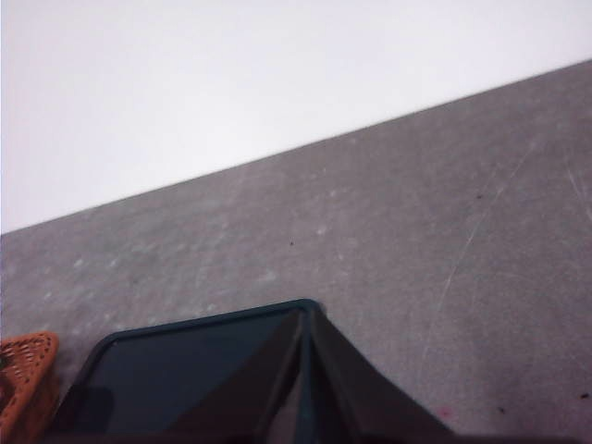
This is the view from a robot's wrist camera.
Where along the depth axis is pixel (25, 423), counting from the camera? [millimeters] 373 millimeters.
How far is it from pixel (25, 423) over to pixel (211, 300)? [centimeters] 20.0 centimeters.
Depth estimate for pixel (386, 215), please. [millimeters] 500 millimeters.
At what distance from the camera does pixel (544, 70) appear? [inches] 25.7 inches.
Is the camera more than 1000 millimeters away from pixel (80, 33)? No.
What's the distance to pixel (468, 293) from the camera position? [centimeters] 37.1 centimeters.
